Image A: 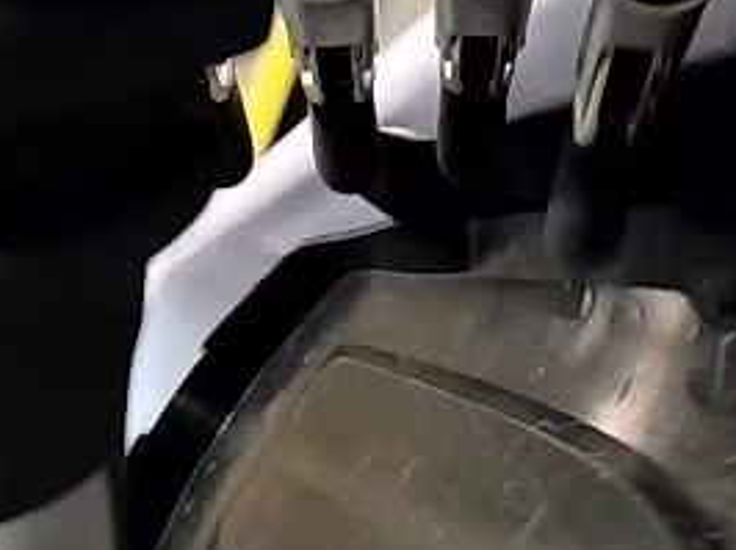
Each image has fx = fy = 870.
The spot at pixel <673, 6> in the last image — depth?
The depth is 113mm.

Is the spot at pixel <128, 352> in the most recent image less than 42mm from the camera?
No.

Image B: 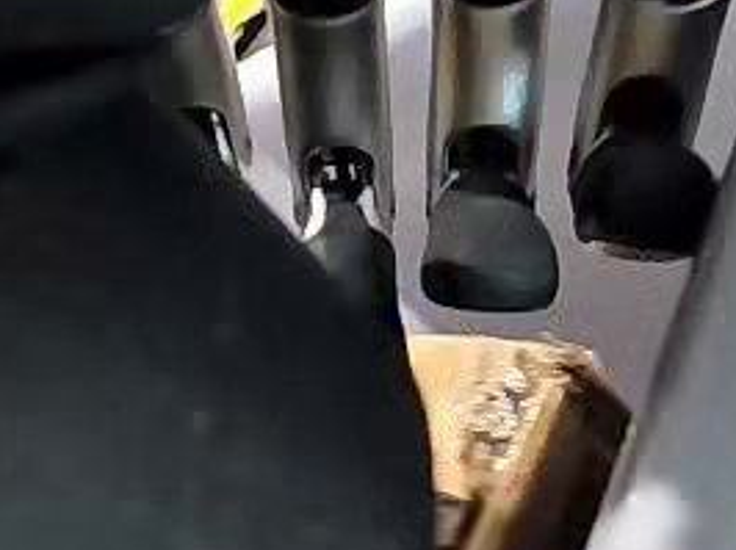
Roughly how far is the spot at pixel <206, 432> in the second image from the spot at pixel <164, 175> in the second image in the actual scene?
20mm or so.

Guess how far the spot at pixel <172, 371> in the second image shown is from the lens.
Depth: 58mm.

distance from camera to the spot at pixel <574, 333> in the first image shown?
Approximately 220mm.

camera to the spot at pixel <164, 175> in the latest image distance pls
66mm.

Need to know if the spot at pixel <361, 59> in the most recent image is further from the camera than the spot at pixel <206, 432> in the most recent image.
Yes.

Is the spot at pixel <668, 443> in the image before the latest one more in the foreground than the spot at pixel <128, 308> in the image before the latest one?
No.

